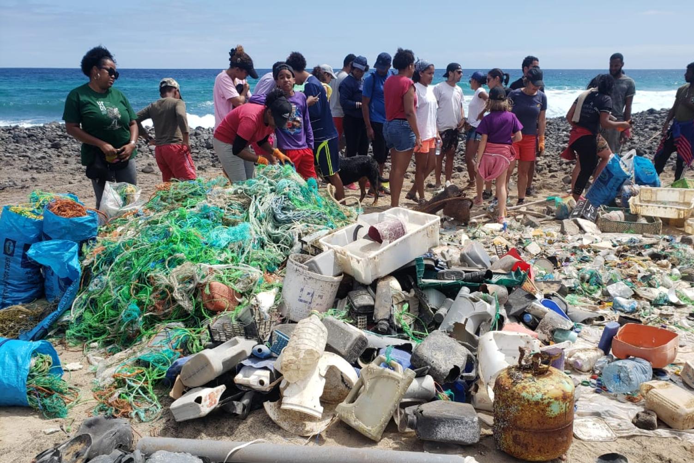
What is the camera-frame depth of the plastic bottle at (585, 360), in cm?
381.6
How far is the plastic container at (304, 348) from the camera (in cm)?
309.4
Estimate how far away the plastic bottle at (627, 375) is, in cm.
354.7
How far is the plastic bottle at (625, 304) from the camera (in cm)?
471.9
